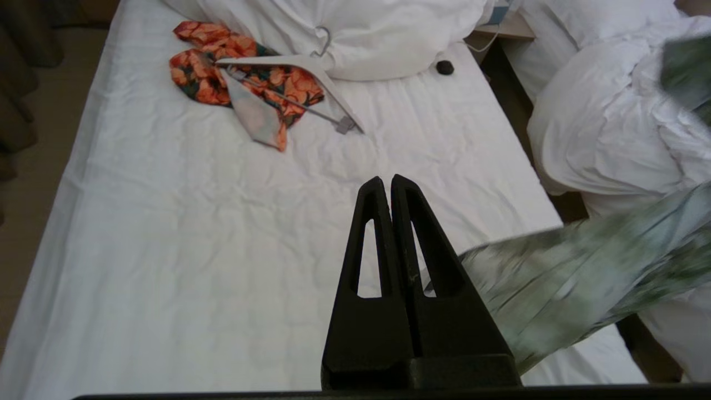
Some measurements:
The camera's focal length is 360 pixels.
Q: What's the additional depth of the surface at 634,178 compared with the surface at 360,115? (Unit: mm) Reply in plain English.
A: 172 millimeters.
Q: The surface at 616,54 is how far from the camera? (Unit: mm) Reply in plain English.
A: Depth: 1284 millimeters.
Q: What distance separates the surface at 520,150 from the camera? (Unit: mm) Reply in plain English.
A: The depth is 1077 millimeters.
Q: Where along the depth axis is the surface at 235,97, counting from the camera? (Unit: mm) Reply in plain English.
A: Somewhere near 923 millimeters.
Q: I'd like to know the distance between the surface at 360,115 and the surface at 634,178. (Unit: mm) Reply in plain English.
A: I'd say 968 millimeters.
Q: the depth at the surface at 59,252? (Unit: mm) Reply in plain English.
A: It's about 633 millimeters away.
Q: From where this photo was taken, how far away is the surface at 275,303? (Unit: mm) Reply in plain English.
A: I'd estimate 677 millimeters.
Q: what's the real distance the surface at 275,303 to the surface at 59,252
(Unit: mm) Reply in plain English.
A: The distance is about 394 millimeters.
